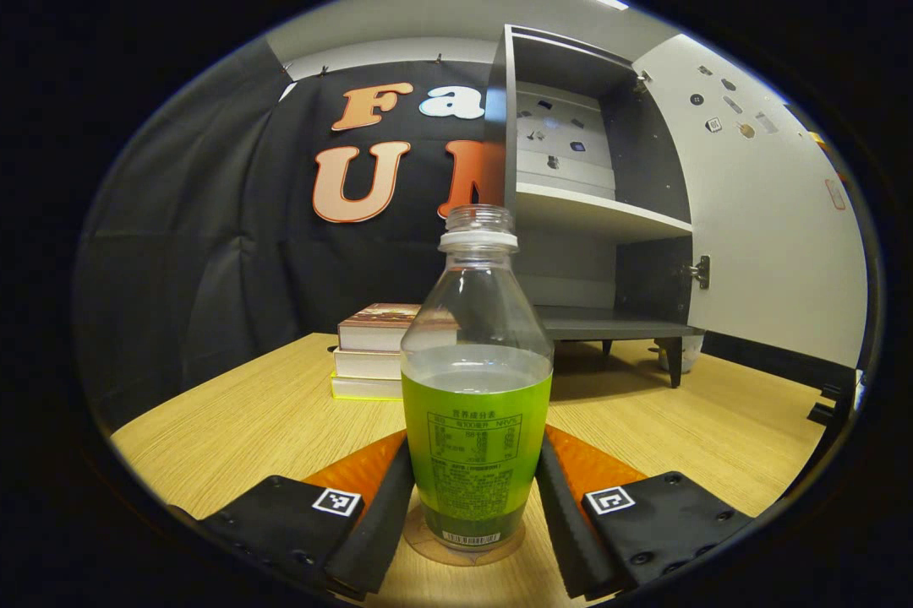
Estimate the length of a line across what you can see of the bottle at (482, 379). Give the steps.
Real span ~ 5.6 cm
Opposite edges: (402, 379), (551, 379)
Span in pixels = 551 - 402 = 149 px
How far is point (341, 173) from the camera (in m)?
0.691
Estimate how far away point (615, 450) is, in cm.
23.9
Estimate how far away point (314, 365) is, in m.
0.471
